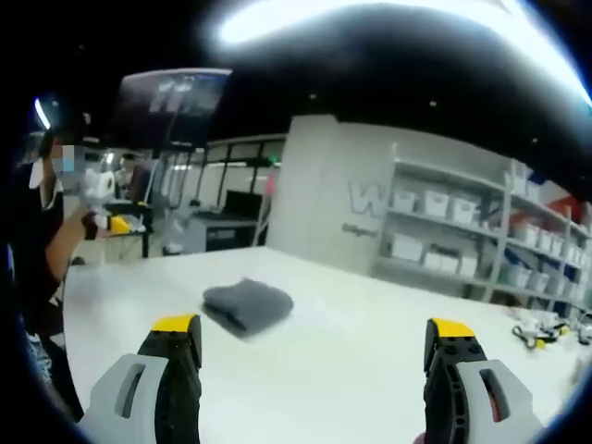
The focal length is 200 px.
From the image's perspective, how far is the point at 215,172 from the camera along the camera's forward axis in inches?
171.10

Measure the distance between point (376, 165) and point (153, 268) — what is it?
113.74 inches

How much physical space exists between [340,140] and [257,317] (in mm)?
3007

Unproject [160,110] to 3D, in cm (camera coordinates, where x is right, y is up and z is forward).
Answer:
(-57.4, 46.9, 48.9)

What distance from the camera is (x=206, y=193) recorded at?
173.88 inches

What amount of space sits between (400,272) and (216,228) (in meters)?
2.528

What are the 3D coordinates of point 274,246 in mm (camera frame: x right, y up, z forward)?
(-542, -247, 3112)

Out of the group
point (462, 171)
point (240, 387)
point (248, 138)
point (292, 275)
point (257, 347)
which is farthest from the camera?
point (248, 138)

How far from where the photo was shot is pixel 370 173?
271.8cm

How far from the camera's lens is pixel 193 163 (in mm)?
4643

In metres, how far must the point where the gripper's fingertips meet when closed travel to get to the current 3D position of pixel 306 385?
0.254

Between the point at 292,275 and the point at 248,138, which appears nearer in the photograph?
the point at 292,275

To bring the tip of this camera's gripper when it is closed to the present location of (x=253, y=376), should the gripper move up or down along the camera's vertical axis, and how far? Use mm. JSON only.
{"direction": "down", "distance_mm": 197}

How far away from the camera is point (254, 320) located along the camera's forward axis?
0.391 meters

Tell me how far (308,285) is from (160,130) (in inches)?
33.83

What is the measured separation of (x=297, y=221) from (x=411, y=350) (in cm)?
269.3

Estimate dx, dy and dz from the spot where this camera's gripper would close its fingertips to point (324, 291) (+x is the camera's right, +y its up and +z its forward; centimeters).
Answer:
(5.0, -17.8, 60.2)

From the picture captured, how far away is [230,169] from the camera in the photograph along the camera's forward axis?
417.0cm

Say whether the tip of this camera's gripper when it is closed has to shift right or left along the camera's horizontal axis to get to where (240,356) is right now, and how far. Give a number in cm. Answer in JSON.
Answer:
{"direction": "left", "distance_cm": 14.2}

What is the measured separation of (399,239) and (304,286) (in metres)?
1.838

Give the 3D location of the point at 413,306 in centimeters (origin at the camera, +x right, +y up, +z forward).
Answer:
(43.3, -30.9, 67.9)

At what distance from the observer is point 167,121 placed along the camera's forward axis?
1.680 ft

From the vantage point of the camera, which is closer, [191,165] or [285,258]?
[285,258]

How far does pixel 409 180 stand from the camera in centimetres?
245.0

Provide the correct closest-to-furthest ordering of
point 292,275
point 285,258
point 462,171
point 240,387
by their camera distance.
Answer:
1. point 240,387
2. point 292,275
3. point 285,258
4. point 462,171

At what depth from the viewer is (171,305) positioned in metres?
0.386
